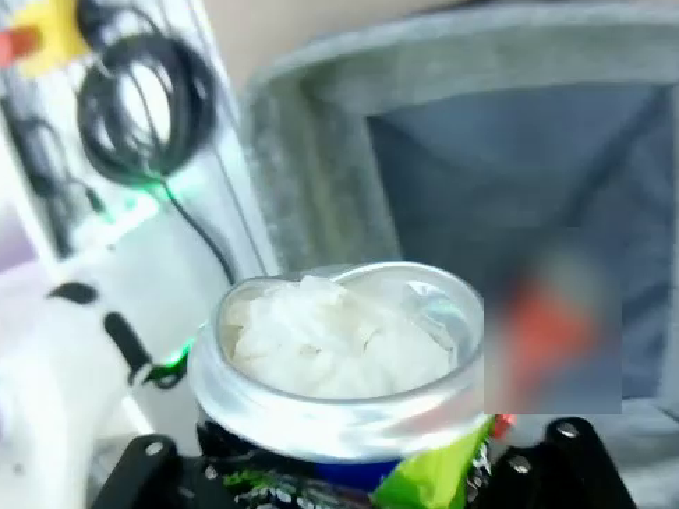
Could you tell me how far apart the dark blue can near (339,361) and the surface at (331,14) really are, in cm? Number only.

20.4

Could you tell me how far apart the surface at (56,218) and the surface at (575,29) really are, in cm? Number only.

57.7

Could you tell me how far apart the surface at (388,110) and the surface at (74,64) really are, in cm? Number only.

38.9

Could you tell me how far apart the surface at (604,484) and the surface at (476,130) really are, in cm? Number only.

19.5

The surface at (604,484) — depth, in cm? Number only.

9.2

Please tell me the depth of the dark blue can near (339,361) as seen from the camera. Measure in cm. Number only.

11.3

